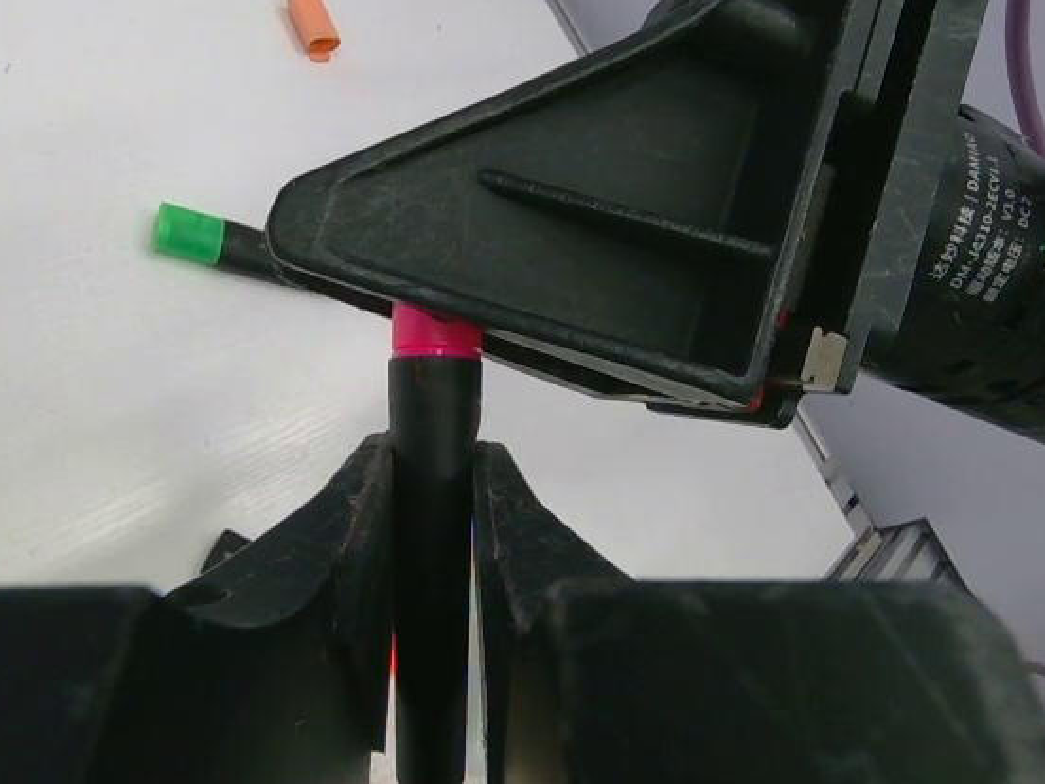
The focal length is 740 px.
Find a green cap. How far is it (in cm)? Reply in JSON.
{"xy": [186, 233], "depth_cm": 37.7}
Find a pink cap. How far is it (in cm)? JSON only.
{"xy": [421, 334], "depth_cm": 12.9}
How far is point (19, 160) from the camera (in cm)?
35.9
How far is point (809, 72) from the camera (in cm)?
12.3
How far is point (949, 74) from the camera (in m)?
0.125
